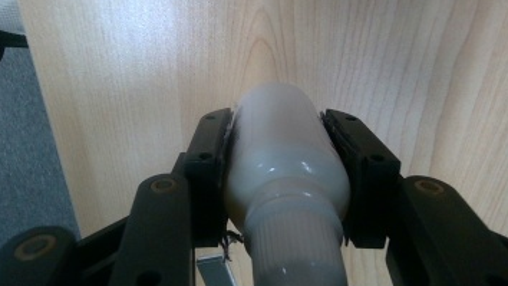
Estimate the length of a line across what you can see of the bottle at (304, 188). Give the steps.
Real size ≈ 3.1 cm
Opposite edges: (224, 188), (349, 188)
Size in pixels = 349 - 224 = 125 px
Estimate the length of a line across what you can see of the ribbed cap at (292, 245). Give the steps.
Real size ≈ 1.9 cm
Opposite edges: (247, 246), (341, 244)
Size in pixels = √((341 - 247)² + (246 - 244)²) = 94 px
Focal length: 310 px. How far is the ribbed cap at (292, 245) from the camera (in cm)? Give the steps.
Distance from the camera = focal length · real size / size in pixels = 310 · 1.9 / 94 = 6.3 cm
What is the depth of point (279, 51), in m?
0.17
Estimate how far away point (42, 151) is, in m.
0.85
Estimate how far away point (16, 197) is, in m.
0.92
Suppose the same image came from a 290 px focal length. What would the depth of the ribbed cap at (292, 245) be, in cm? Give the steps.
Distance from the camera = focal length · real size / size in pixels = 290 · 1.9 / 94 = 5.9 cm
